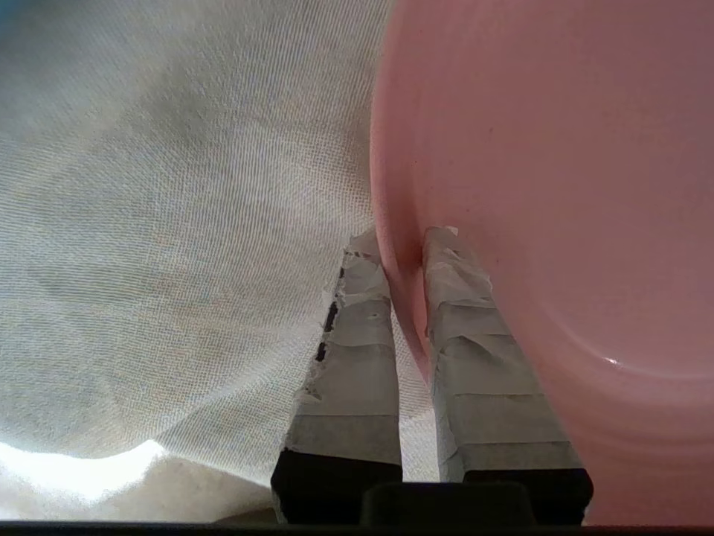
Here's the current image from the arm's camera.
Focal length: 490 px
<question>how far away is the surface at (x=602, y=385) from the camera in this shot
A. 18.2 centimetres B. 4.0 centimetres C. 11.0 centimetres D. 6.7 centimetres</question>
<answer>A</answer>
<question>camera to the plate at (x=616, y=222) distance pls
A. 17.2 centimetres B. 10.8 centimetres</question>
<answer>A</answer>
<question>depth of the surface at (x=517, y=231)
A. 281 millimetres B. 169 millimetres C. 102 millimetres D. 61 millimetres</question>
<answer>B</answer>
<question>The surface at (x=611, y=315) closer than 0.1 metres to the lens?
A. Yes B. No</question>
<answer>B</answer>
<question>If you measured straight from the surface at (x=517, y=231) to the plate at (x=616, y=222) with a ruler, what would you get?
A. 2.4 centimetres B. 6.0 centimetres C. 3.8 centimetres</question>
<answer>C</answer>
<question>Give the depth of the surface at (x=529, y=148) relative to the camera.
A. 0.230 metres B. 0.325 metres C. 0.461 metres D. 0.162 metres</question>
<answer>D</answer>
